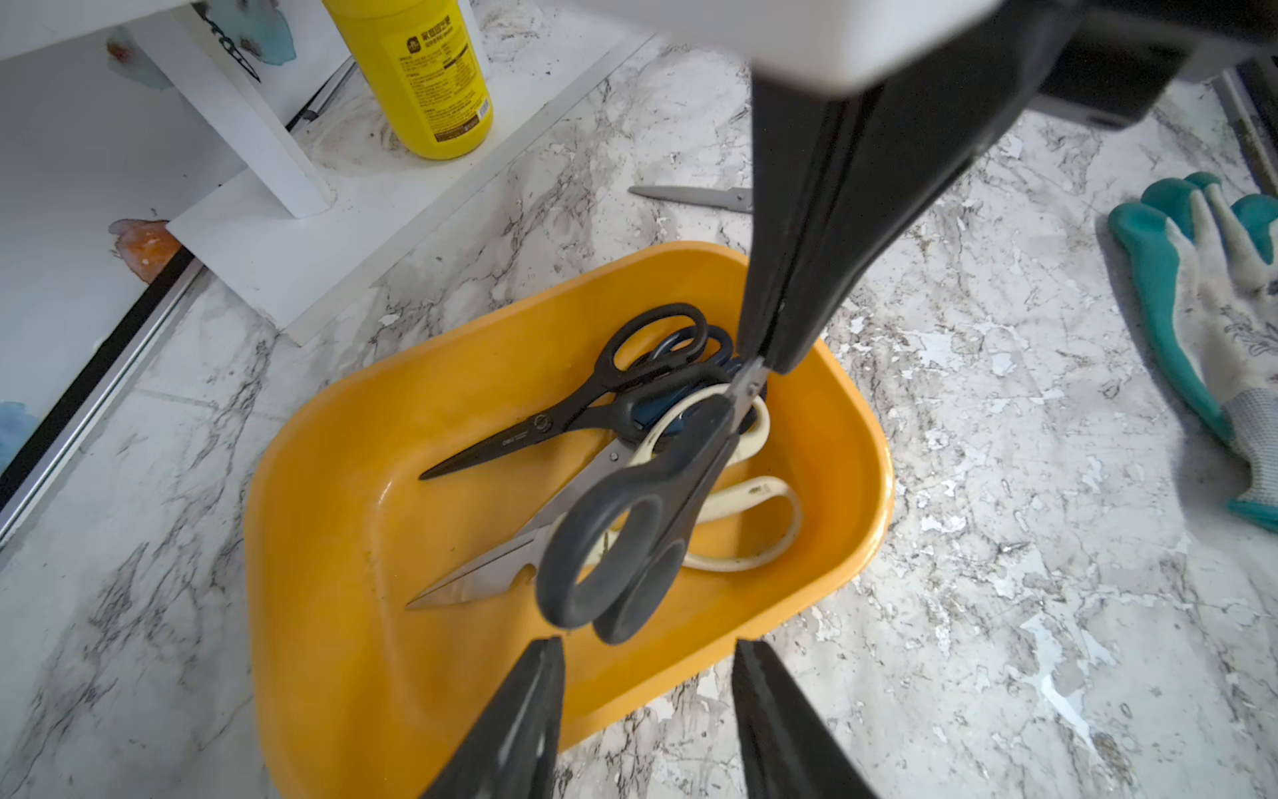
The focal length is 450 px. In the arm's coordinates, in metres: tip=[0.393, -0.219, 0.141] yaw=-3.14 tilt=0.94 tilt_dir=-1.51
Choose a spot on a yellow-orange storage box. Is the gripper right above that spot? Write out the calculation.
Yellow-orange storage box: pixel (347, 553)
Going straight down, the gripper lands at: (661, 657)
Offset right in the image ≈ -0.145 m
Offset up in the image ≈ 0.039 m
Image right, in the arm's axes = (cos(yaw), sin(yaw)) = (cos(-3.14), sin(-3.14)) = (-1.000, -0.002)
Image up, in the arm's axes = (-sin(yaw), cos(yaw)) = (0.002, -1.000)
Move = offset right * image right + offset up * image up = -0.145 * (-1.000, -0.002) + 0.039 * (0.002, -1.000) = (0.145, -0.039) m
New position = tip + move = (0.393, -0.219) + (0.145, -0.039) = (0.538, -0.258) m
Length of the move = sqrt(0.145^2 + (-0.039)^2) = 0.150 m
Lined up (within 0.02 m)? 0.150 >= 0.02, so no
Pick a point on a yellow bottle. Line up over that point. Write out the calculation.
Yellow bottle: pixel (421, 75)
Going straight down, the gripper lands at: (661, 657)
Offset right in the image ≈ -0.140 m
Offset up in the image ≈ 0.293 m
Image right, in the arm's axes = (cos(yaw), sin(yaw)) = (cos(-3.14), sin(-3.14)) = (-1.000, -0.002)
Image up, in the arm's axes = (-sin(yaw), cos(yaw)) = (0.002, -1.000)
Move = offset right * image right + offset up * image up = -0.140 * (-1.000, -0.002) + 0.293 * (0.002, -1.000) = (0.141, -0.293) m
New position = tip + move = (0.393, -0.219) + (0.141, -0.293) = (0.534, -0.512) m
Length of the move = sqrt(0.141^2 + (-0.293)^2) = 0.325 m
Lined up before moving (within 0.02 m)? 0.325 >= 0.02, so no
